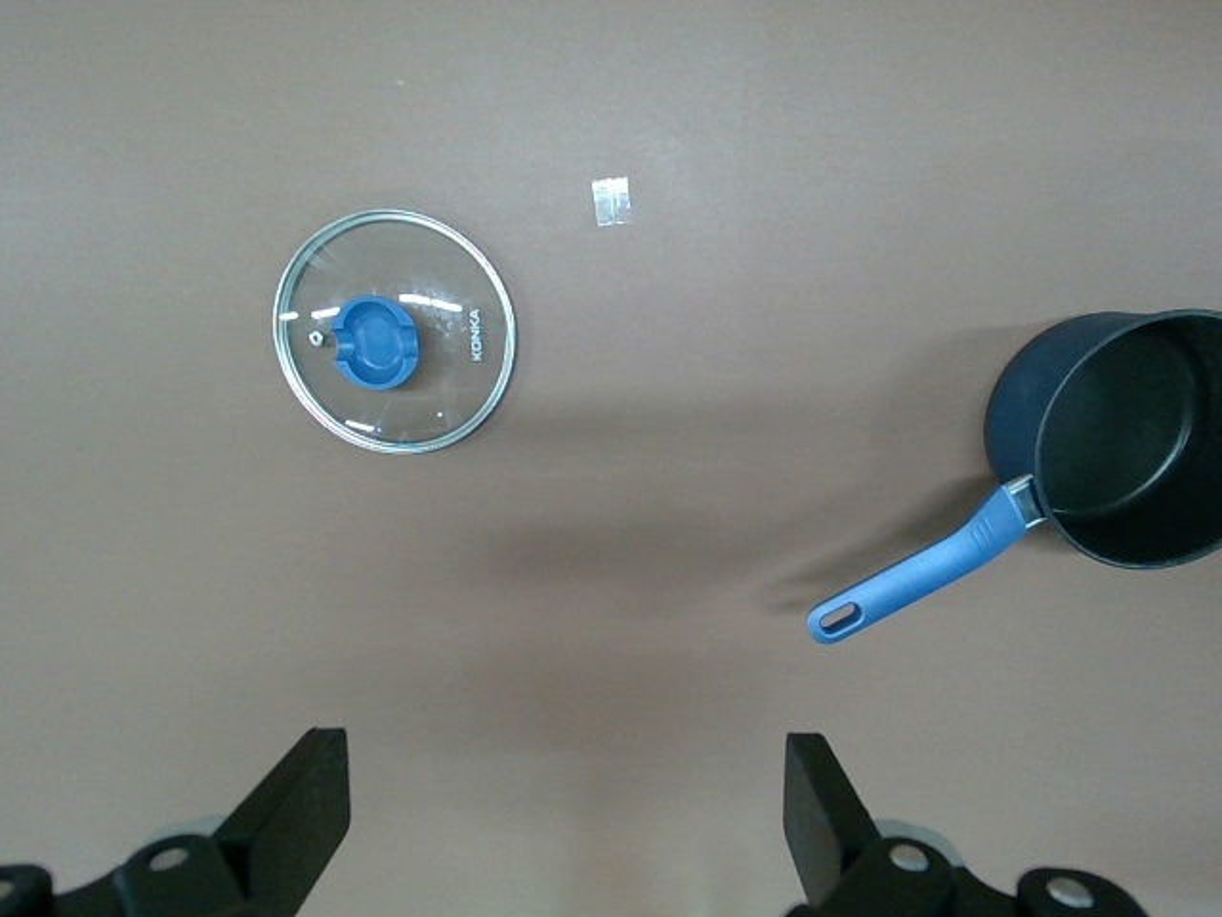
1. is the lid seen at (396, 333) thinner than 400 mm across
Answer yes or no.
Yes
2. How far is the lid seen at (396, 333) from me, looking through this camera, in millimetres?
483 mm
